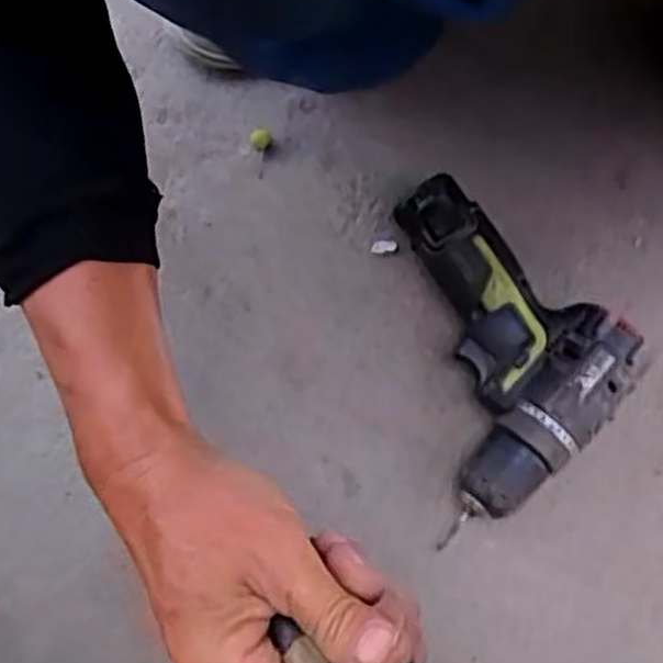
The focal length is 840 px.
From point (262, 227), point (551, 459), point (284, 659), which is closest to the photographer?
point (284, 659)

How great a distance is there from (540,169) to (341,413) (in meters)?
0.218

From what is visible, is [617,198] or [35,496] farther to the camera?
[617,198]

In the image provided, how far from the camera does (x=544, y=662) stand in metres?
0.518

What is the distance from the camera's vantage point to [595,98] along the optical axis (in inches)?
23.26

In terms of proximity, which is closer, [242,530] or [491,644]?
[242,530]

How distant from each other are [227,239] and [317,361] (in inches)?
4.01

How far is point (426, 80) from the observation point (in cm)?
59.0

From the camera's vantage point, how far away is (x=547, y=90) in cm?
59.2

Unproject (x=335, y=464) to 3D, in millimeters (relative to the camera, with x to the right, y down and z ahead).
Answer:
(1, 81, 534)

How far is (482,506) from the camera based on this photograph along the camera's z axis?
1.693ft

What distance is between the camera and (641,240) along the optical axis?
0.588 meters

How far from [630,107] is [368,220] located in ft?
0.663

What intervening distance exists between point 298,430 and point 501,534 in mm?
138

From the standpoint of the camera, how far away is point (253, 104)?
58.5 cm

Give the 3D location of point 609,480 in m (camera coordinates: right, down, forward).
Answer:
(0.172, 0.091, 0.550)

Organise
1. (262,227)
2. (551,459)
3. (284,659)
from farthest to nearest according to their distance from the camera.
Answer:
(262,227) → (551,459) → (284,659)

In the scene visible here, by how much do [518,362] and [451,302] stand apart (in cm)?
5.5

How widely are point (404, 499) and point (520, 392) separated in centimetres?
9.7

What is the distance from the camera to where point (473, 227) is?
0.526 m

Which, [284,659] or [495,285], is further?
[495,285]

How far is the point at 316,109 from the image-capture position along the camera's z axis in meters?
0.587

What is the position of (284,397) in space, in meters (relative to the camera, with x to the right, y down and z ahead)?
(-0.030, 0.041, 0.541)
